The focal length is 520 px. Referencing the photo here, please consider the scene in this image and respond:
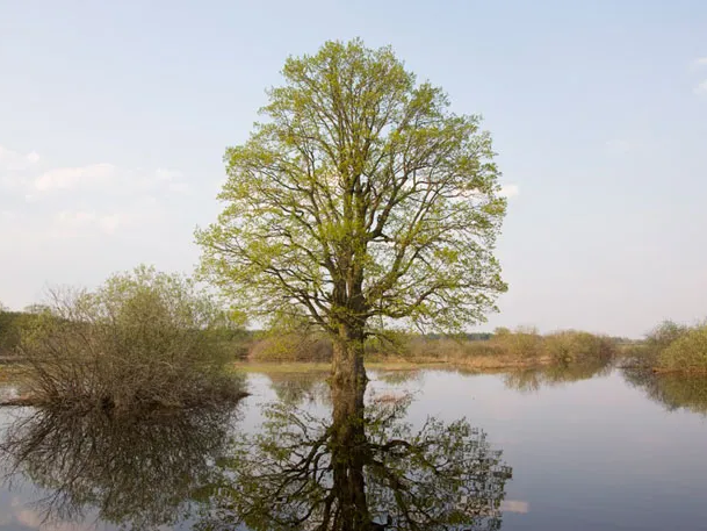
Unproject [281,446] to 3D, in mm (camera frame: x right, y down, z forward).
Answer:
(-1952, 4918, 14224)

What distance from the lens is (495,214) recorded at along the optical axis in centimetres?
2204

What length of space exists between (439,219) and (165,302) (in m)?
12.4

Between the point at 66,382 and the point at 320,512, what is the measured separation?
632 inches

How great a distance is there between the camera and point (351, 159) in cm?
2191

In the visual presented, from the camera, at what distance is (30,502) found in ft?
31.8

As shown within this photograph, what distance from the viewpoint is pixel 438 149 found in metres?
22.8

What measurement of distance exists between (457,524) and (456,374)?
36181mm

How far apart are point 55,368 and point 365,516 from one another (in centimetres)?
1663

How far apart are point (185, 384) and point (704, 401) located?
23.8 meters

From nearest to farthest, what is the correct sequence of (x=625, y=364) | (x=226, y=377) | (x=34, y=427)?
(x=34, y=427)
(x=226, y=377)
(x=625, y=364)

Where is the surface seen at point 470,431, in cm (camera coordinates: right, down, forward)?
(377, 533, 1672)

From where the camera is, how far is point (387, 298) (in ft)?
68.9

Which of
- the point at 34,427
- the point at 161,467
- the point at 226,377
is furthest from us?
the point at 226,377

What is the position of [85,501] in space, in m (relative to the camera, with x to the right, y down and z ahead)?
(-4.96, 4.36, 9.74)

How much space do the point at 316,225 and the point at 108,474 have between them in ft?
44.0

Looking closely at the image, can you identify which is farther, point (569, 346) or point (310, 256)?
point (569, 346)

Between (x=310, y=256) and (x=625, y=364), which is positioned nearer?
(x=310, y=256)

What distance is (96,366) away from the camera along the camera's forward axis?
777 inches

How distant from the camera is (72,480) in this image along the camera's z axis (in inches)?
439

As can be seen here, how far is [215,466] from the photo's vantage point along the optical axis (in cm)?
1230

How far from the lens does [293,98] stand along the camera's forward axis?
23.2 metres

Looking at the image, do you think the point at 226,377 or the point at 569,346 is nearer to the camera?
the point at 226,377
